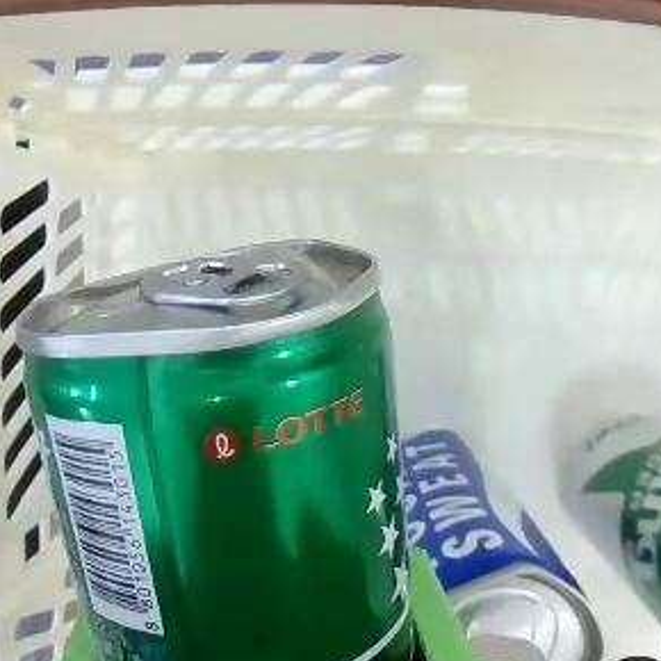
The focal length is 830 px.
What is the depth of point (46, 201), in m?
0.219
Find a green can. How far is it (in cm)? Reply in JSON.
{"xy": [213, 390], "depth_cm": 9.2}
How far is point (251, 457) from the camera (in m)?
0.095
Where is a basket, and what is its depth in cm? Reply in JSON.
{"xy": [605, 151], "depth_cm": 27.1}
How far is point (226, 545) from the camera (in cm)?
9.7
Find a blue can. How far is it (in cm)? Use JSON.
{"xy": [507, 584], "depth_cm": 17.7}
